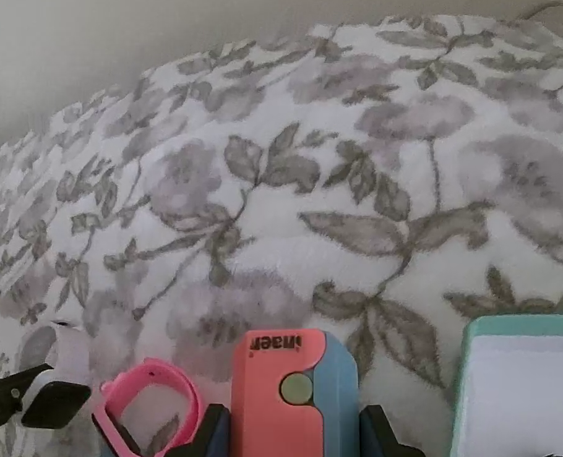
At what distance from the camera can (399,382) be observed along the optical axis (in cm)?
13.5

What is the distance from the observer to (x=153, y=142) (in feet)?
0.99

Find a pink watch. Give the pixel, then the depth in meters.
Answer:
(154, 423), 0.161 meters

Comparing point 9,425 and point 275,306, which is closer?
point 275,306

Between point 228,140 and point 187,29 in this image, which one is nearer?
point 228,140

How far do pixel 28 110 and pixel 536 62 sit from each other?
0.69 meters

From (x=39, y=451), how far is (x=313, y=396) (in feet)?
0.65

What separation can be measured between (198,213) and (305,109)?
0.10m

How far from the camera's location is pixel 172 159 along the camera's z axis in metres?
0.28

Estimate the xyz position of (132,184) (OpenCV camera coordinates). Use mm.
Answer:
(-114, -38, 279)

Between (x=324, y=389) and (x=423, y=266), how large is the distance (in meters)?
0.08

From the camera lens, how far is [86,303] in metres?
0.23

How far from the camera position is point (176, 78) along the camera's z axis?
1.200ft

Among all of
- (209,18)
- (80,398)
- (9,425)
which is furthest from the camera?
(209,18)

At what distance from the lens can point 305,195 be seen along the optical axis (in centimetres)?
20.6

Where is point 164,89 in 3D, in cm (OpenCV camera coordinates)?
(-11.7, -14.6, 36.1)

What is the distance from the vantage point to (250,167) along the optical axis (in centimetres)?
23.6

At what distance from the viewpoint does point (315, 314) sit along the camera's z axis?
0.540 feet
